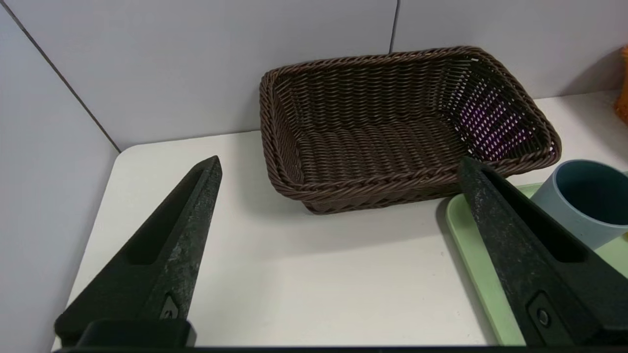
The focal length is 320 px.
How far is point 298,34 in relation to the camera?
371mm

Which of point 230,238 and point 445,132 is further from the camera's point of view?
point 445,132

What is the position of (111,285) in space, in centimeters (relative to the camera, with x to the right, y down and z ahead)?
(-4.2, 2.3, 6.6)

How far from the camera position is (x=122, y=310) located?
6.1cm

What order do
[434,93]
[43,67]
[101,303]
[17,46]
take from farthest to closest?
[434,93]
[43,67]
[17,46]
[101,303]

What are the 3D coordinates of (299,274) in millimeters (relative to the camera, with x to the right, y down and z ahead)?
(-13, 108, 342)

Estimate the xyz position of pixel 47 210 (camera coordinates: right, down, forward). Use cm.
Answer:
(-28.2, 3.8, 33.5)

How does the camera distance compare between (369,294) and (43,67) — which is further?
(43,67)

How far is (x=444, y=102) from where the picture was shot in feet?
1.49

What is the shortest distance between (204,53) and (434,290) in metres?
0.37

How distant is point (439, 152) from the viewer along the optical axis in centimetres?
42.6

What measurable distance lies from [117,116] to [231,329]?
32.2cm

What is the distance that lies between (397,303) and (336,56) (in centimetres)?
29.7

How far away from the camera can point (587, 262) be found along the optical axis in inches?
2.82

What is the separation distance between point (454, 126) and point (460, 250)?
7.63 inches

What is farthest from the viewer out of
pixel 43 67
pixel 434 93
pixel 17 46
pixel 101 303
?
pixel 434 93

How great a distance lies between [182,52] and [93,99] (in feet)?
0.47

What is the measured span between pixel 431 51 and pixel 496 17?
0.266 ft

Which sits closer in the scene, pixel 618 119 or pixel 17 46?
pixel 17 46

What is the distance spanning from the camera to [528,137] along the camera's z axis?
1.110 ft

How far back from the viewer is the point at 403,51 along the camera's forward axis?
0.41 metres

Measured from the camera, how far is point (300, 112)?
0.43m

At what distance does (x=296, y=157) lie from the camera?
416mm
